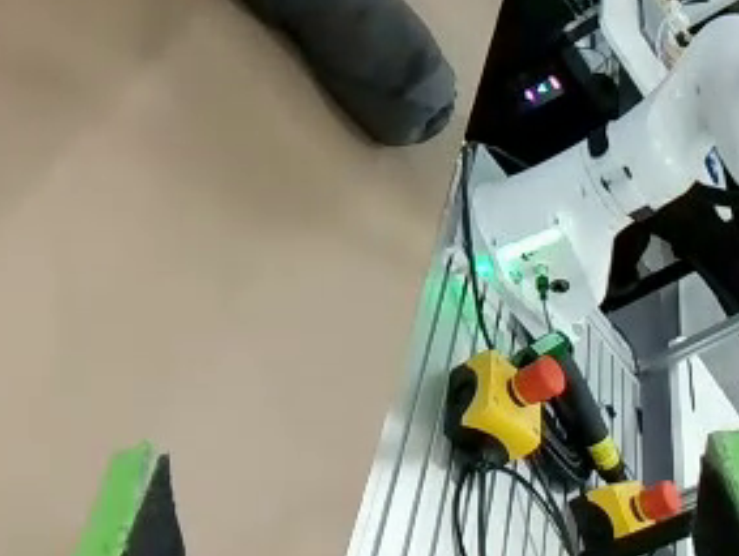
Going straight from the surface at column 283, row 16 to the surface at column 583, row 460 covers 60cm.
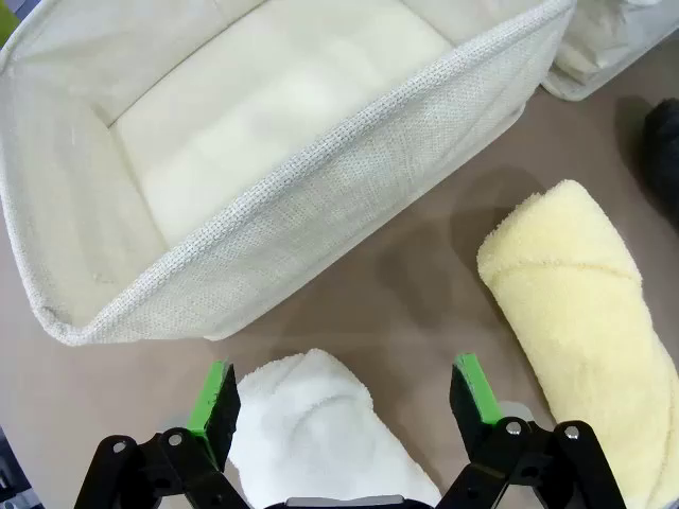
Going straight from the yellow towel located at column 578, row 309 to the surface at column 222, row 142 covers 25cm.
